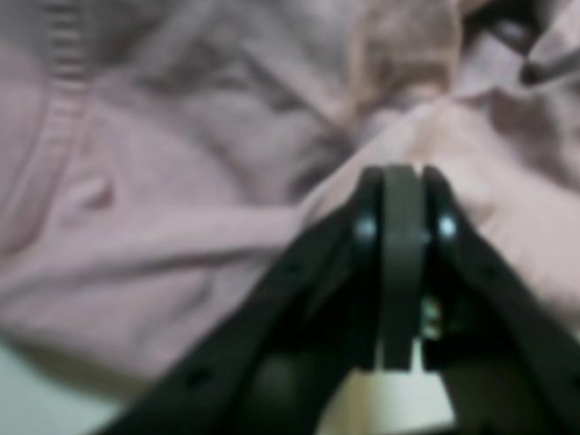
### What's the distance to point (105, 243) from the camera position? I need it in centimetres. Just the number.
14.0

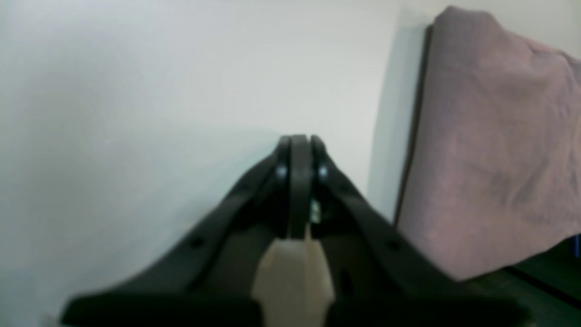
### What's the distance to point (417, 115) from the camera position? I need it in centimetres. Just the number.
14.5

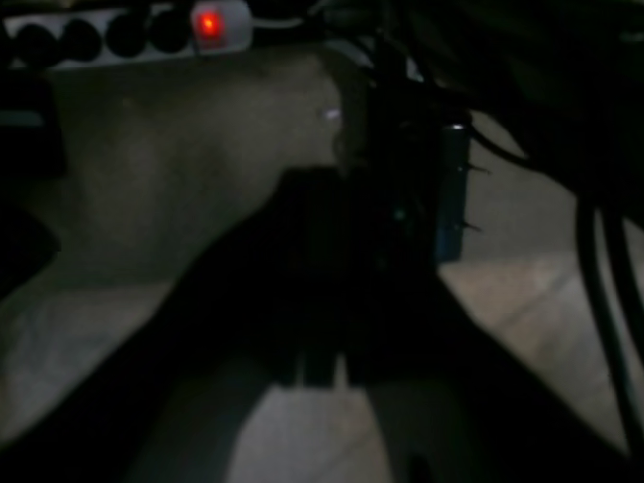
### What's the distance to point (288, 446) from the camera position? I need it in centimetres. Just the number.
85.9

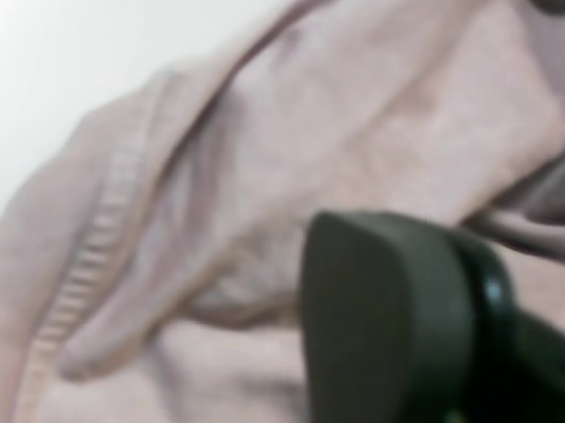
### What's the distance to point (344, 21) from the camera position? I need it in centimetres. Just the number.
19.5

